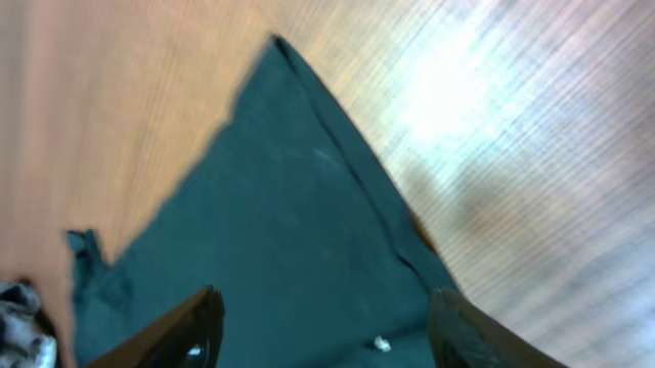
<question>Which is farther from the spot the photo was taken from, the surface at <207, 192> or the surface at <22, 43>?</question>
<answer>The surface at <22, 43>.</answer>
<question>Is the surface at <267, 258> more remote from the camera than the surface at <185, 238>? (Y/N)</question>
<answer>N.</answer>
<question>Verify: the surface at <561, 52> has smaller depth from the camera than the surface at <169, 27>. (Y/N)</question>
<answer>Y.</answer>
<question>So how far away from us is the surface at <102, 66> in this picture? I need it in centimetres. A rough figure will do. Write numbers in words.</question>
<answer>Thirty-two centimetres.</answer>
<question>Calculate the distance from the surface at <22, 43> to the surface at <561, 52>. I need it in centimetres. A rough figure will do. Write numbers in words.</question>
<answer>Fifty-seven centimetres.</answer>
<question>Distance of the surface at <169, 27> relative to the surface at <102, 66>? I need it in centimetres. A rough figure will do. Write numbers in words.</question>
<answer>Twelve centimetres.</answer>
